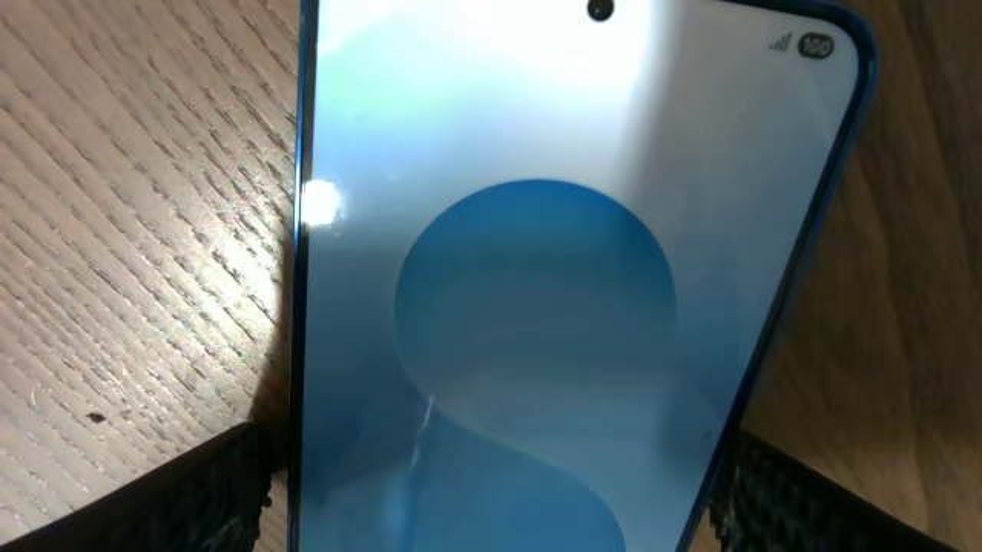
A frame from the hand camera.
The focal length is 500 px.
How far off is the phone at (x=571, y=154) from the hand's fingertips (cm)? Round it. 6 cm
